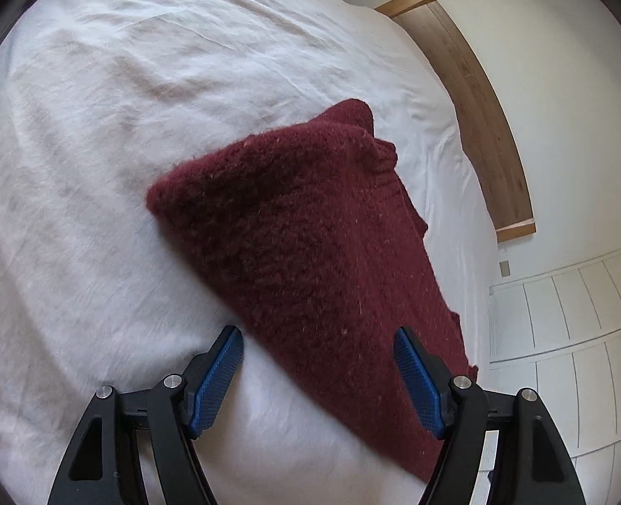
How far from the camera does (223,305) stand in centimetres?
11.5

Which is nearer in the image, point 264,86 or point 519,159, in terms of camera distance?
point 264,86

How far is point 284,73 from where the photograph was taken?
7.71 inches

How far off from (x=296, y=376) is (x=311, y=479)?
78 mm

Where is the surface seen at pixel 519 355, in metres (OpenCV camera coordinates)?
(1.433, 0.694, 1.239)

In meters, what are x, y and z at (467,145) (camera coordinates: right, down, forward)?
(0.992, -0.691, 1.320)

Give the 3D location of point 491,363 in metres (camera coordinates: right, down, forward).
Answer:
(1.267, 0.772, 1.360)

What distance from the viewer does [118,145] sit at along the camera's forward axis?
3.49 inches

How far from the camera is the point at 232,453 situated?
0.09m

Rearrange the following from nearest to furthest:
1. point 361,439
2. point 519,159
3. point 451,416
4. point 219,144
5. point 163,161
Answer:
1. point 451,416
2. point 163,161
3. point 219,144
4. point 361,439
5. point 519,159

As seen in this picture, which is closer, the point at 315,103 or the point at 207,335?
the point at 207,335

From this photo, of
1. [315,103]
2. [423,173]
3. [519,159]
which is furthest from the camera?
[519,159]

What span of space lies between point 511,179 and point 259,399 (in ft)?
6.21

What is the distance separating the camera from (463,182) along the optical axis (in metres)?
1.03

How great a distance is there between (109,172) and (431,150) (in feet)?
2.72

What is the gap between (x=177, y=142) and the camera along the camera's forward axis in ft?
0.37

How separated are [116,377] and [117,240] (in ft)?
0.18

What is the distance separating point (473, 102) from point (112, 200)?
1749 mm

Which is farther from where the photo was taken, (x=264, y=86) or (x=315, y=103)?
(x=315, y=103)

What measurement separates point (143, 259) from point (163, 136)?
0.208ft

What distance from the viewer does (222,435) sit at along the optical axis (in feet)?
0.31

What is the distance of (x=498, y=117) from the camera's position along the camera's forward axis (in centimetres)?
111.7

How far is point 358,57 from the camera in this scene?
406 millimetres
